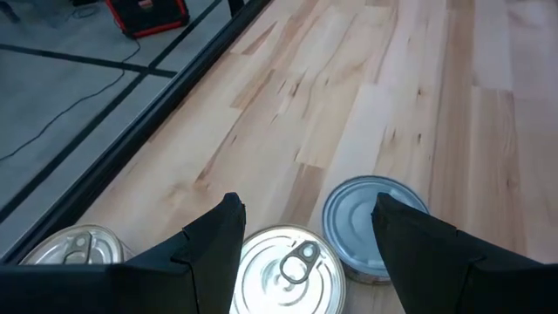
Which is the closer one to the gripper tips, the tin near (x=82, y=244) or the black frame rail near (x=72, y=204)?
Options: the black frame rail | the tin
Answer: the tin
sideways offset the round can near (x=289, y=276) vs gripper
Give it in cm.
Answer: 0.4 cm to the left.
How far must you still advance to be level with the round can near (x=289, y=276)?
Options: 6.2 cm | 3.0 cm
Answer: 6.2 cm
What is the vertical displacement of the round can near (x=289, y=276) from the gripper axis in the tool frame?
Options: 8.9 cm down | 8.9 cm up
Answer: 8.9 cm down
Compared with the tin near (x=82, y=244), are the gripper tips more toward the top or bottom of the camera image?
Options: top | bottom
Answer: top
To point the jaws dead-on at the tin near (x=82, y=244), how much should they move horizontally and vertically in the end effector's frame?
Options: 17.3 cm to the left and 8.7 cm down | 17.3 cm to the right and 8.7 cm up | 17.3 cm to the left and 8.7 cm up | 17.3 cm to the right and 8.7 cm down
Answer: 17.3 cm to the left and 8.7 cm down
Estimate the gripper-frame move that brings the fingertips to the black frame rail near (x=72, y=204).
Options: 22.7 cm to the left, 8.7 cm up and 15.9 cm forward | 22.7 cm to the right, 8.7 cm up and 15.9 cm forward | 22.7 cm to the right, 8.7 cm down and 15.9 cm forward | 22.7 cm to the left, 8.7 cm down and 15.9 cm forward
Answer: 22.7 cm to the left, 8.7 cm down and 15.9 cm forward
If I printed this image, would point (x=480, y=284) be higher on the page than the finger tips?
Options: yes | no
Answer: no
